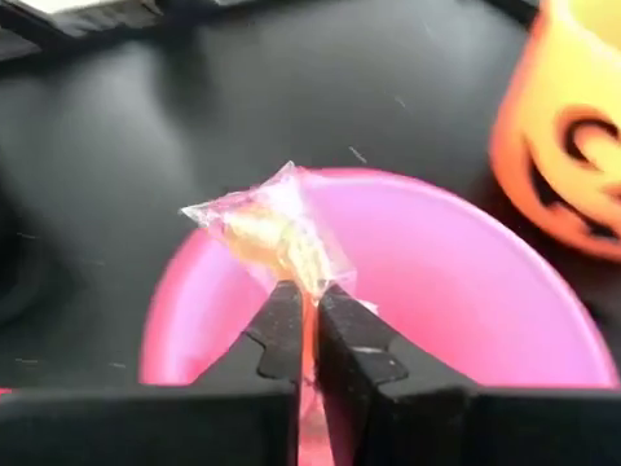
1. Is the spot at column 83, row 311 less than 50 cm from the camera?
Yes.
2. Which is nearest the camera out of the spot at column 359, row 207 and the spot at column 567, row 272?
spot at column 359, row 207
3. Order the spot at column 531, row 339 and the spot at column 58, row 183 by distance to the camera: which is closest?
spot at column 531, row 339
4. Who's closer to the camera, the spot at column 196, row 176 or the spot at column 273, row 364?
spot at column 273, row 364
